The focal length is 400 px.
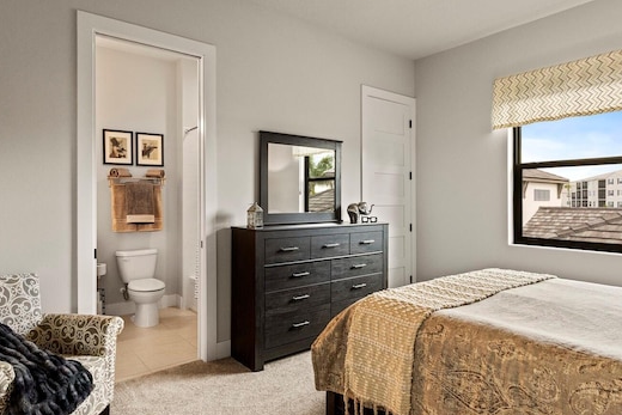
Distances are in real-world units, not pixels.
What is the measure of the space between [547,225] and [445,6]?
86.3 inches

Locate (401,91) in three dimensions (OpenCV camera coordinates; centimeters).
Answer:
(103, -132, 464)

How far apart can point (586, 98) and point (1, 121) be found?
4.24 metres

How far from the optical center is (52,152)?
2436 millimetres

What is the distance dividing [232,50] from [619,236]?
353 centimetres

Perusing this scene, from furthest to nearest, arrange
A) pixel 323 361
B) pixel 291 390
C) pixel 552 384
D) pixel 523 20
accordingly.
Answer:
pixel 523 20
pixel 291 390
pixel 323 361
pixel 552 384

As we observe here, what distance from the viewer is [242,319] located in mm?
3053

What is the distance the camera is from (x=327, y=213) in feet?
12.7

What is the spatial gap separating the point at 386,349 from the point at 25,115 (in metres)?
2.43

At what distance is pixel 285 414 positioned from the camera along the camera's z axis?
2313 millimetres

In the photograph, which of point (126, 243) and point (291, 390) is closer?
point (291, 390)

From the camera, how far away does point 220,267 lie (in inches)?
124

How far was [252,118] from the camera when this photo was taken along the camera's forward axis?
337 cm

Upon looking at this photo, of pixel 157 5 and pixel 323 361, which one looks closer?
pixel 323 361

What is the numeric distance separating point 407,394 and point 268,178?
2.14 m

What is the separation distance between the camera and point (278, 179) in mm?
3507

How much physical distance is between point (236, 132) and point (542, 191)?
2923mm

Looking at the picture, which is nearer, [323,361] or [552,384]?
[552,384]

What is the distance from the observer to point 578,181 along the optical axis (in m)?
3.68

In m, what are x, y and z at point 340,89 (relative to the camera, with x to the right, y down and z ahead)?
(0.29, -1.18, 4.04)

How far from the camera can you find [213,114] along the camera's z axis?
312cm

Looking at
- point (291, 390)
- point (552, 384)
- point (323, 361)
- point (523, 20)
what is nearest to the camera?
point (552, 384)

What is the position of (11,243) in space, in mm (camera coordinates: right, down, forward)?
(-1761, 211, 2289)
